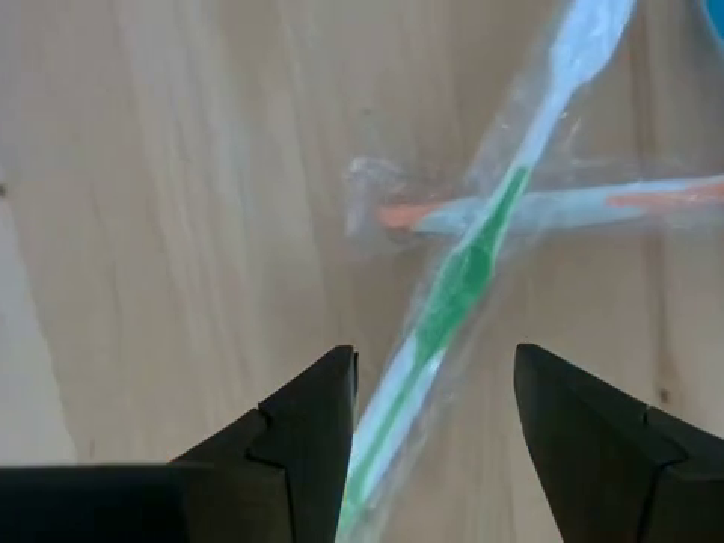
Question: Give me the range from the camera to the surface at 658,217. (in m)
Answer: ~0.132 meters

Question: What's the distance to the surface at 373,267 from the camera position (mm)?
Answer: ~144 millimeters

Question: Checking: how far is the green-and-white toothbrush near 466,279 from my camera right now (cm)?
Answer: ~14.1 centimeters

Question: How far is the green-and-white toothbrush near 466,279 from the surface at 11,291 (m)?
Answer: ~0.142 meters

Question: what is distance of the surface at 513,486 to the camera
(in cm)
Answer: ~15.1 centimeters

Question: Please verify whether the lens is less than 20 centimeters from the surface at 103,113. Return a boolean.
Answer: true

